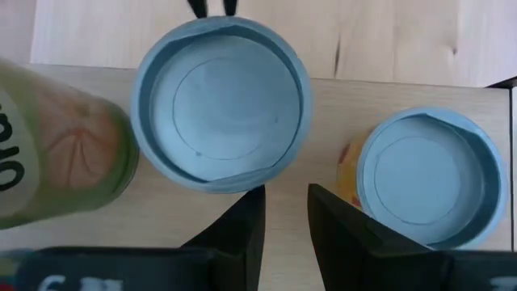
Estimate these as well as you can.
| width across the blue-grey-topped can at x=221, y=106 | 6.4 cm |
